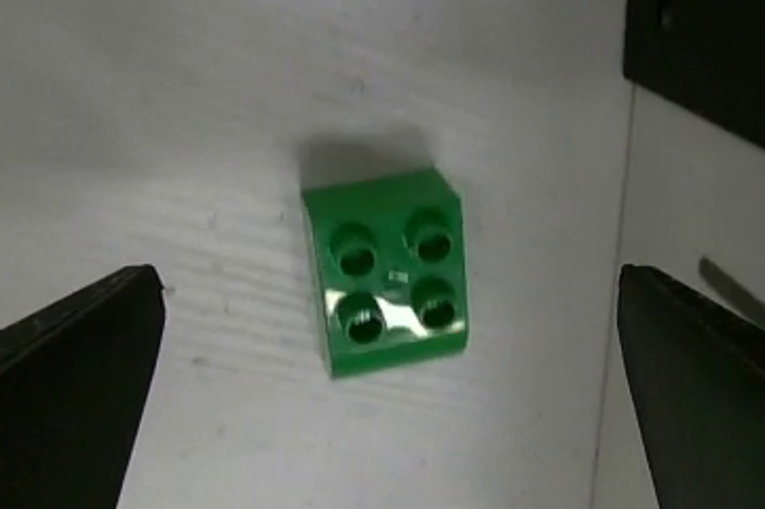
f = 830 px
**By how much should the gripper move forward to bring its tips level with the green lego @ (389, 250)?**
Around 0.017 m.

